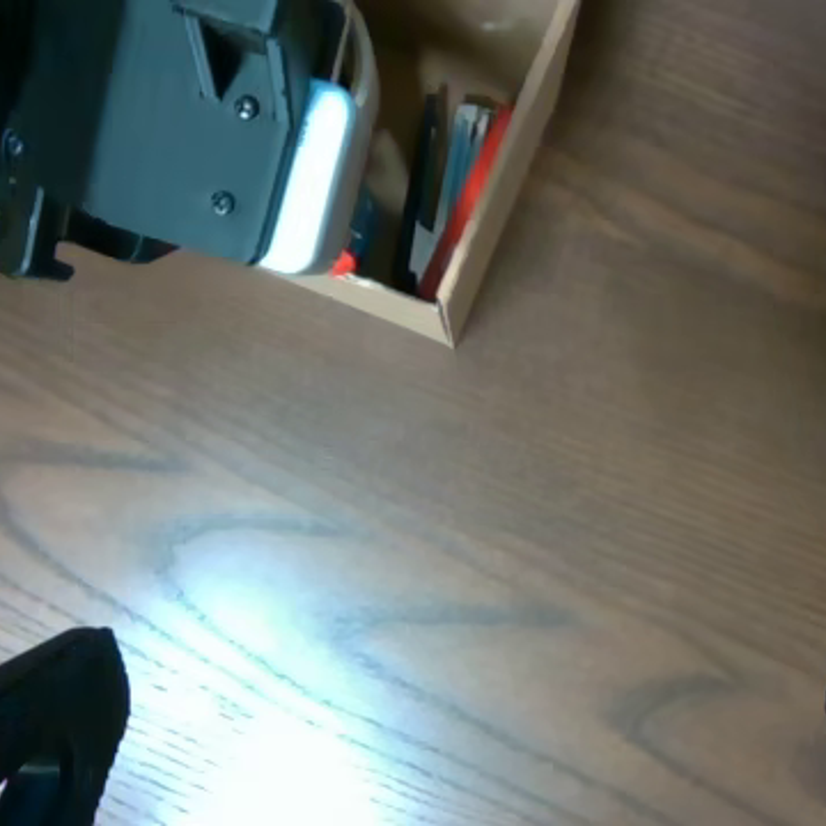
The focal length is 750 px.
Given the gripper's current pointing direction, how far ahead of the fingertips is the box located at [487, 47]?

30.5 cm.

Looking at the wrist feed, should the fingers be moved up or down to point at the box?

Up.

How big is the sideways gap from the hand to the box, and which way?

0.4 cm to the right.

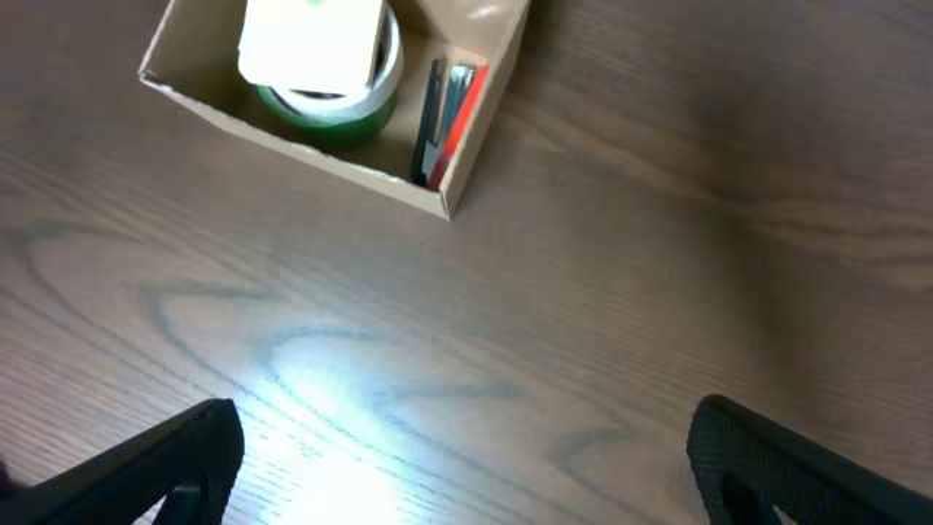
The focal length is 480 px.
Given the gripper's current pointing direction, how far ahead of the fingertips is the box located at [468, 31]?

30.9 cm.

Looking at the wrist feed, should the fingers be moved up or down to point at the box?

Up.

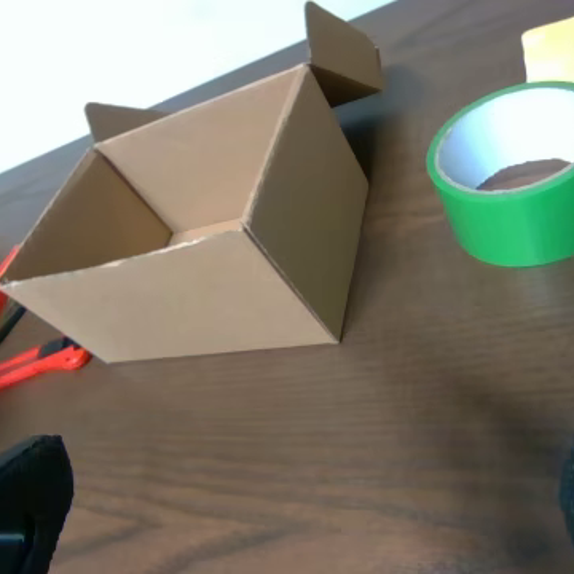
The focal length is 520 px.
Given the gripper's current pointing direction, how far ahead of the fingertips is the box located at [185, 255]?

15.8 cm.

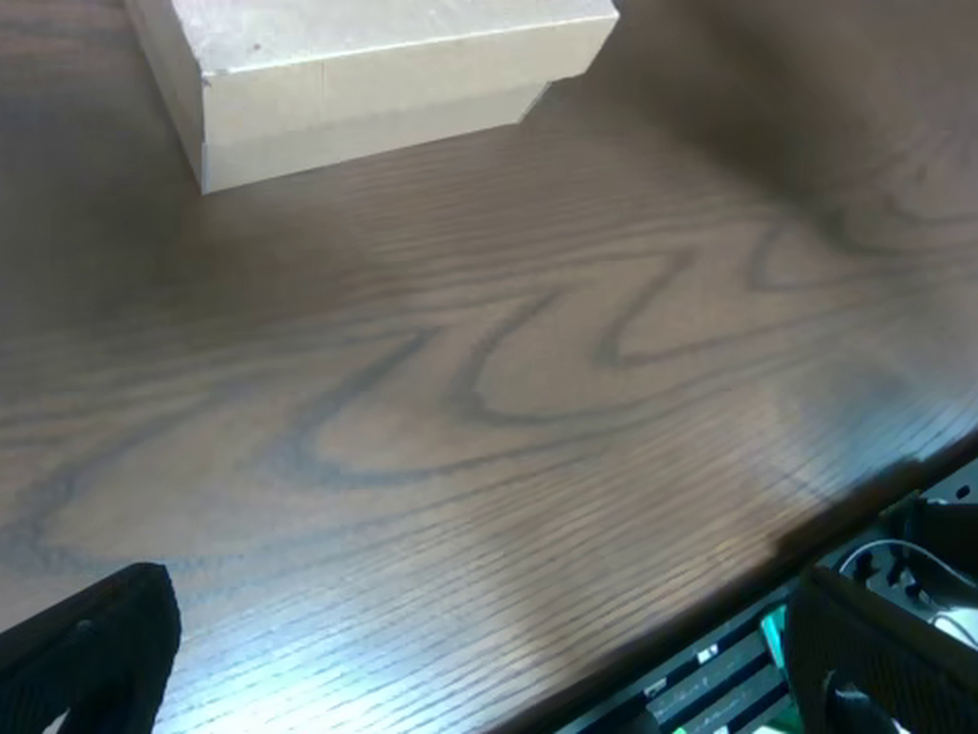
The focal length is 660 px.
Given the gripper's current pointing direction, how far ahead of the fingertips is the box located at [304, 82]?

20.6 cm.

